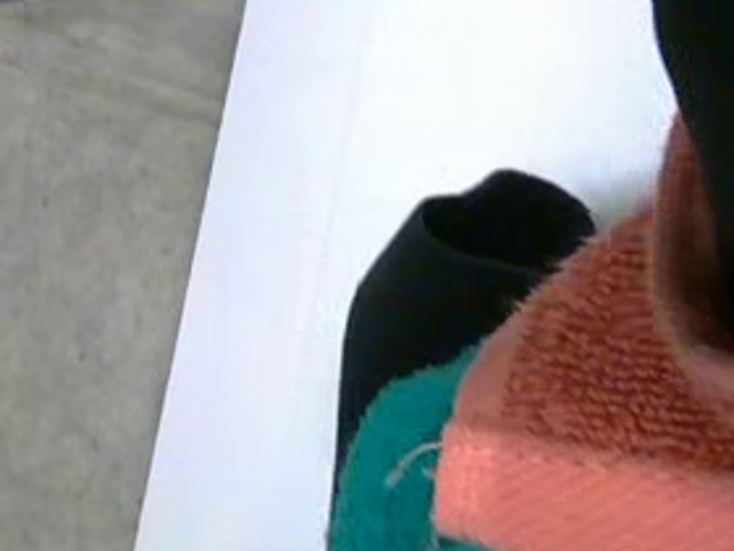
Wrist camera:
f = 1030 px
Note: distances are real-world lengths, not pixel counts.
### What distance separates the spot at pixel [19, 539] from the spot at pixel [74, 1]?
29.0 cm

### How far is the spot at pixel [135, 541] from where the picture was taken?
54.7 cm

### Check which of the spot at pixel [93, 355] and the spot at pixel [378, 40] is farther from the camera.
the spot at pixel [93, 355]

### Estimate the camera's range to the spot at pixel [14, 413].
51.6 cm

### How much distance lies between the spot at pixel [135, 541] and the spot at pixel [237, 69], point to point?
27.1 cm

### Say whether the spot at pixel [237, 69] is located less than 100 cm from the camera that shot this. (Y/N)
Y

